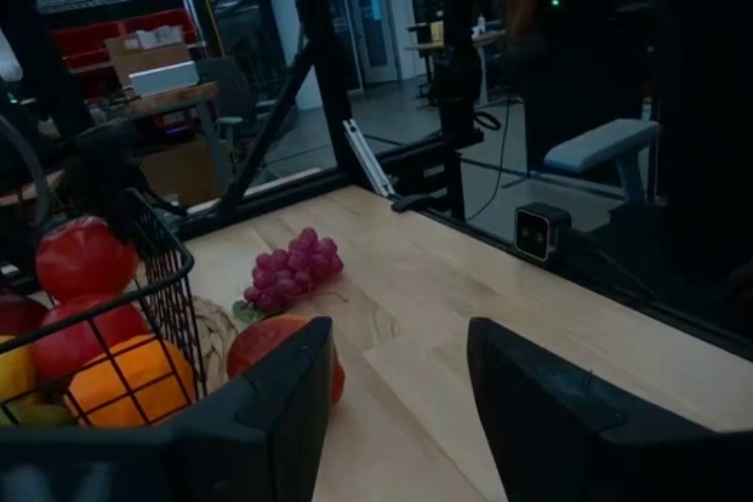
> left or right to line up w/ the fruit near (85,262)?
Left.
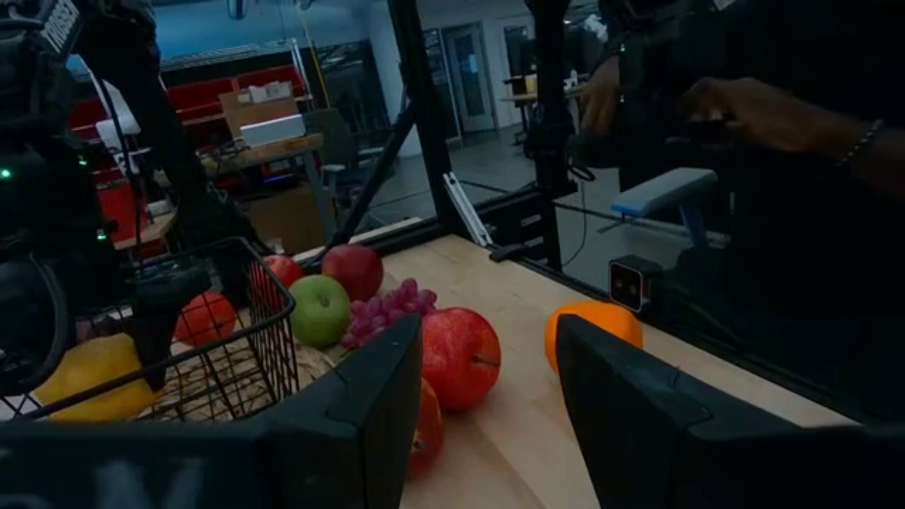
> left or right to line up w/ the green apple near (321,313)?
Left.
